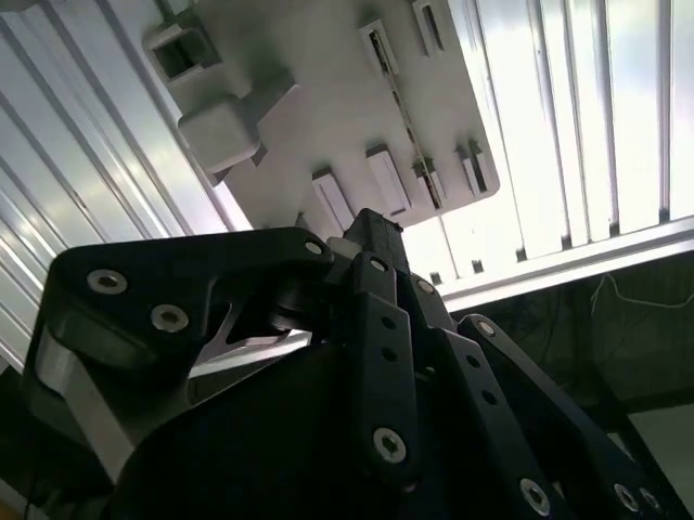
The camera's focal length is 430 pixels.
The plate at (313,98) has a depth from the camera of 31.6 cm.
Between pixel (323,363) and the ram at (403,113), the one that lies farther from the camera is the ram at (403,113).
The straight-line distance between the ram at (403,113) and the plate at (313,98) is 6.7 cm.
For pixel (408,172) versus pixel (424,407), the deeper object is pixel (408,172).
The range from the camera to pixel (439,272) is 40.4 cm.
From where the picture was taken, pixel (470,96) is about 31.2 cm away.
